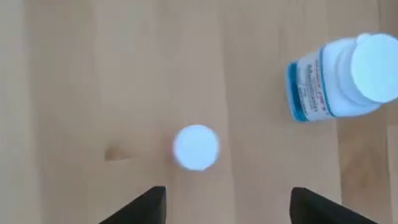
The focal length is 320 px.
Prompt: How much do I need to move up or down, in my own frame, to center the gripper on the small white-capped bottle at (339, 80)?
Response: 0.027 m up.

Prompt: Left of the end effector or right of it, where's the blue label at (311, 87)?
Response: Right.

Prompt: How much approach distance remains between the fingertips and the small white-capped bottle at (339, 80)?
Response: 0.093 m.

